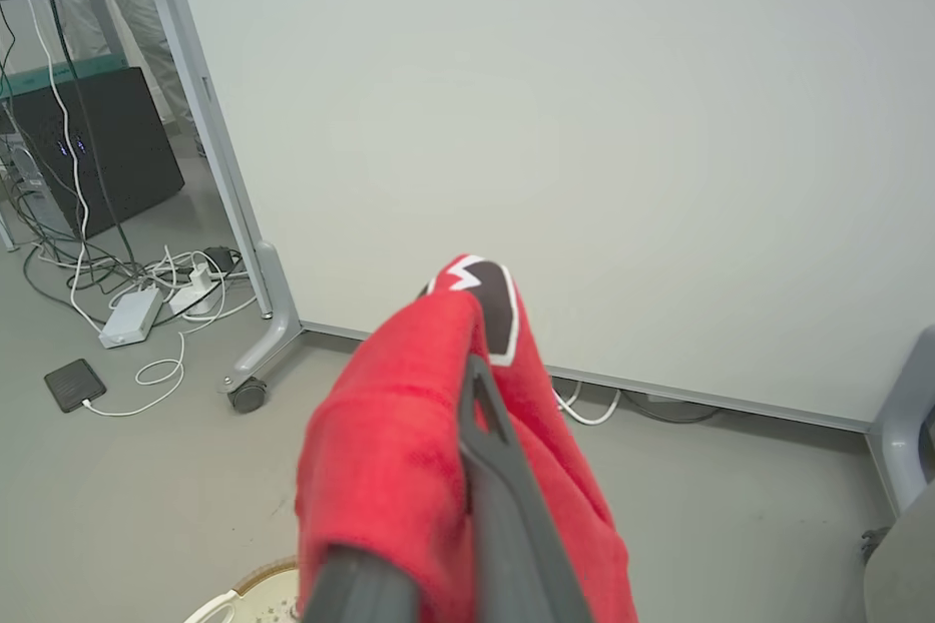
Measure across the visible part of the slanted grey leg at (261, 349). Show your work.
Real size ≈ 25.9 cm
Edge pixels: (245, 411), (283, 272)
Size in the image = √((283 − 245)² + (411 − 272)²) = 144 px
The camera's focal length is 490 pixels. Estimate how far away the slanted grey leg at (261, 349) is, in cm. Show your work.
Distance = focal length × real size ÷ size in the image = 490 × 25.9 ÷ 144 = 88.1 cm
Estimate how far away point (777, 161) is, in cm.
49.1
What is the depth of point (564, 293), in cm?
68.1
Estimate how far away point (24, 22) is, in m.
1.407
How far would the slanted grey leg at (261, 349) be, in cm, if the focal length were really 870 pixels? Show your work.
Distance = focal length × real size ÷ size in the image = 870 × 25.9 ÷ 144 = 156.5 cm
